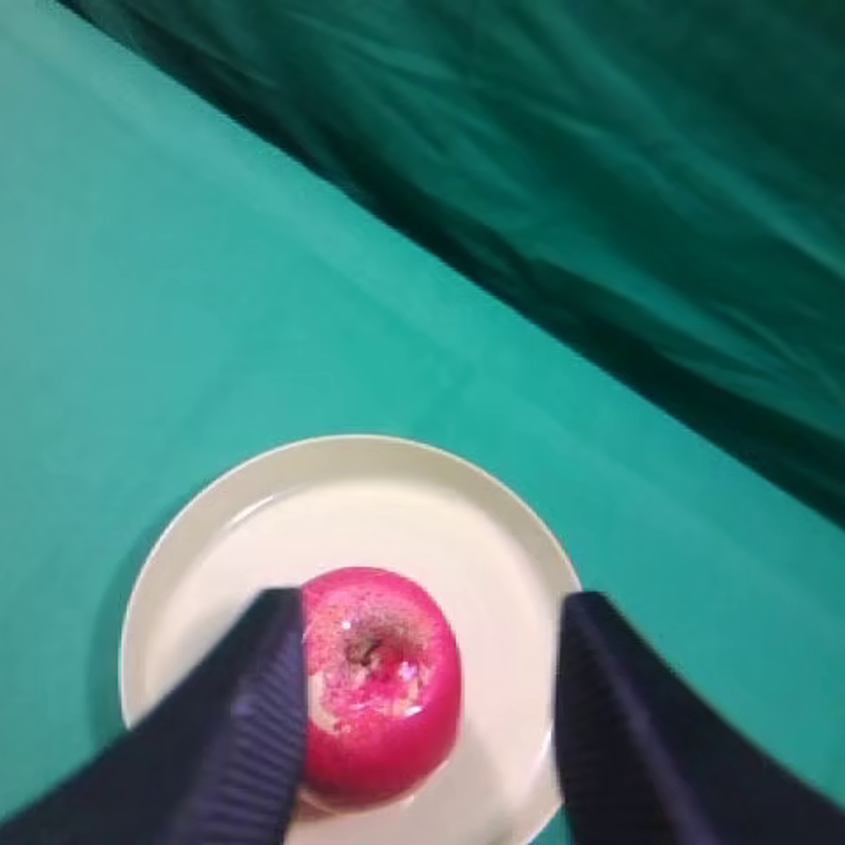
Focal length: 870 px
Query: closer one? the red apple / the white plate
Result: red apple
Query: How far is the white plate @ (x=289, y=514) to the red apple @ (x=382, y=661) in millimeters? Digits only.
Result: 116
